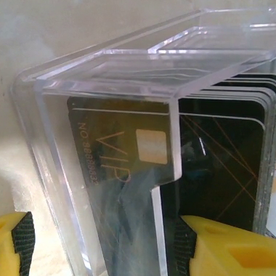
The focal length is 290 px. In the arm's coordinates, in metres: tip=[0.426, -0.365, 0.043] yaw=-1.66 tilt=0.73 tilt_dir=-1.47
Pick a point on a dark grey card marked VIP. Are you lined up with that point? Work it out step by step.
Dark grey card marked VIP: at (115, 164)
Where the gripper would land if lowered vertically: (91, 217)
Error right in the image ≈ 0.000 m
Error up in the image ≈ 0.024 m
Image right, in the arm's axes = (cos(yaw), sin(yaw)) = (cos(-1.66), sin(-1.66)) = (-0.089, -0.996)
Image up, in the arm's axes = (-sin(yaw), cos(yaw)) = (0.996, -0.089)
Move = error right · image right + error up · image up = 0.000 · (-0.089, -0.996) + 0.024 · (0.996, -0.089) = (0.024, -0.002) m
Target = tip + move = (0.426, -0.365) + (0.024, -0.002) = (0.450, -0.367) m
Length of the move = √(0.024² + (-0.002)²) = 0.024 m
Lined up (within 0.02 m)? 0.024 ≥ 0.02, so no
